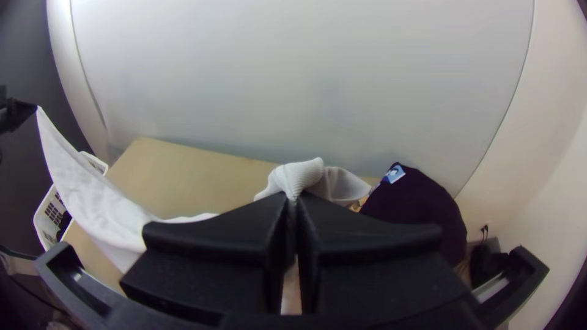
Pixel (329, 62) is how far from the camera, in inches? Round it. Roughly 20 inches
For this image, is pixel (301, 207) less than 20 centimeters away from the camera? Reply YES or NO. YES
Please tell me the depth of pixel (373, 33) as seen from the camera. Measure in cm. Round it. Roughly 44 centimeters
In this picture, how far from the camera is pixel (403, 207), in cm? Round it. Roughly 38 centimeters
